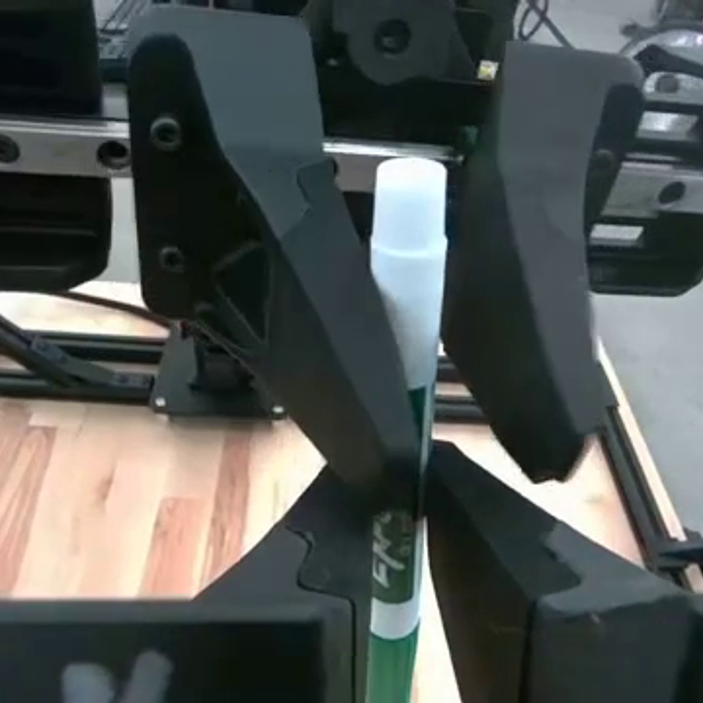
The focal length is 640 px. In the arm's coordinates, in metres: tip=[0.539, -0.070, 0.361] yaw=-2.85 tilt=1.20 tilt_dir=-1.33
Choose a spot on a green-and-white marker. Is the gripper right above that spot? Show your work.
Green-and-white marker: at (409, 198)
Where the gripper would land: (398, 463)
Gap right in the picture ≈ -0.009 m
Gap up in the picture ≈ -0.002 m
Picture right, in the arm's axes = (cos(yaw), sin(yaw)) = (cos(-2.85), sin(-2.85)) = (-0.958, -0.287)
Picture up, in the arm's axes = (-sin(yaw), cos(yaw)) = (0.287, -0.958)
Move = gap right * picture right + gap up * picture up = -0.009 * (-0.958, -0.287) + (-0.002) * (0.287, -0.958) = (0.008, 0.004) m
Target = tip + move = (0.539, -0.070) + (0.008, 0.004) = (0.547, -0.066) m
Length of the move = sqrt(0.008^2 + 0.004^2) = 0.009 m
Lined up (within 0.02 m)? 0.009 < 0.02, so yes
